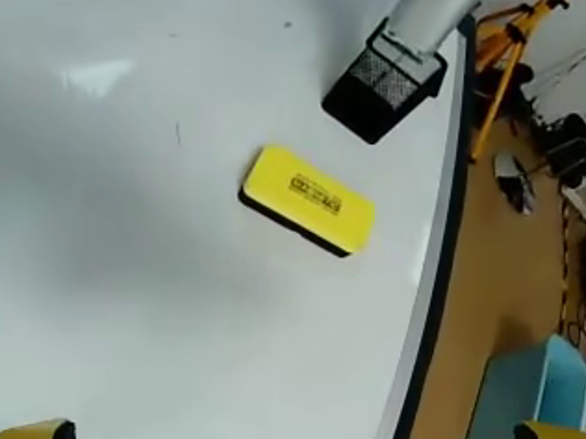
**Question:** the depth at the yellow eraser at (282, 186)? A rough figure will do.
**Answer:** Approximately 12 in.

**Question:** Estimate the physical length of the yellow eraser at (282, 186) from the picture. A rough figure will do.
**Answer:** 4 in.

